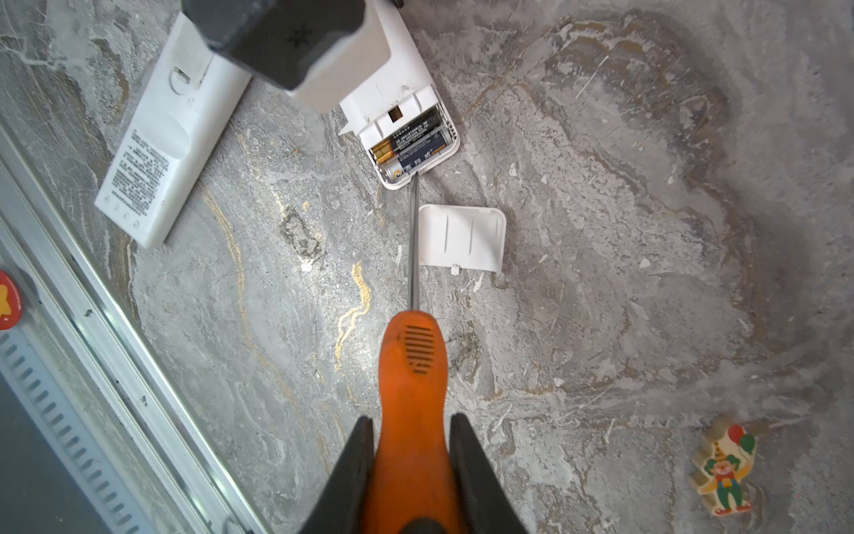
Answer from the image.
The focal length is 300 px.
If the long white remote were pushed to the right in the image, would it end up nearer the photo's centre?

yes

In the picture, is moving to the long white remote from the centre a move towards or away from the left edge?

towards

